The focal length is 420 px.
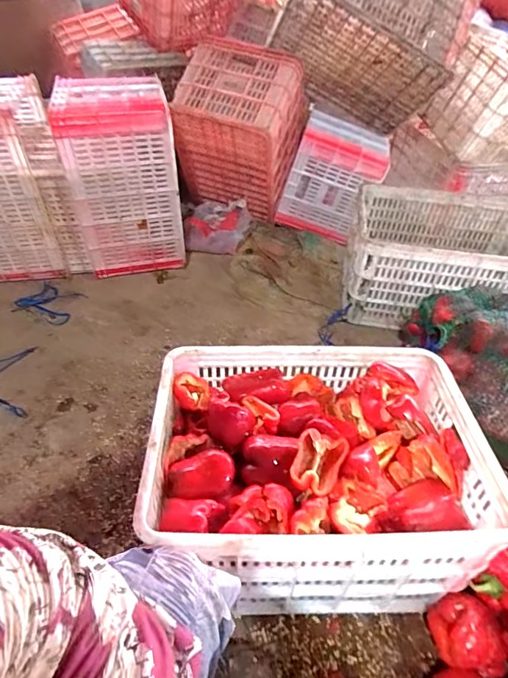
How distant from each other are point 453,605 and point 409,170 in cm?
151.6

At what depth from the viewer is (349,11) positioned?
101.6cm

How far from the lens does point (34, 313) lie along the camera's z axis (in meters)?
1.20

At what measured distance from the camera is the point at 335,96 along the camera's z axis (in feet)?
4.24

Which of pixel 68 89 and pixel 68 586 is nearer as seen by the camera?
pixel 68 586

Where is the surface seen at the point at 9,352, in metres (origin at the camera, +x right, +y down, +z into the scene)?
(-0.647, 0.035, 1.104)

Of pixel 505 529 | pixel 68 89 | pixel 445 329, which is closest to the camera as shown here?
pixel 505 529

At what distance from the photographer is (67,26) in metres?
1.56

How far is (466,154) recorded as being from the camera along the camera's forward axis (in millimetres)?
1361

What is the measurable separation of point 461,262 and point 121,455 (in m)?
0.93

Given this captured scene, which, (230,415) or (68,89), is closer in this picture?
(230,415)

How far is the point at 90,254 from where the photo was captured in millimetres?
1268

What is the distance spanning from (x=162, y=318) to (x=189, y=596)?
0.97 m

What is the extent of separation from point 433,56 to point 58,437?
1.33m

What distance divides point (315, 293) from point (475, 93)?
0.82m

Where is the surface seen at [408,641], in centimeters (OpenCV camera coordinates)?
(25.5, 49.9, 70.2)

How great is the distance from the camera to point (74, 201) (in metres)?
1.14

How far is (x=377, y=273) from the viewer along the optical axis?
3.596 ft

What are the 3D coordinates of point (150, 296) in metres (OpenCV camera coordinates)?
(-0.322, -0.133, 1.293)

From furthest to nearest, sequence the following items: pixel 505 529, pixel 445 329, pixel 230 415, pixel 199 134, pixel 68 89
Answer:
pixel 199 134, pixel 68 89, pixel 445 329, pixel 230 415, pixel 505 529

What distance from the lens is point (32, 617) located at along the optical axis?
247 millimetres

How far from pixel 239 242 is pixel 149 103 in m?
0.49
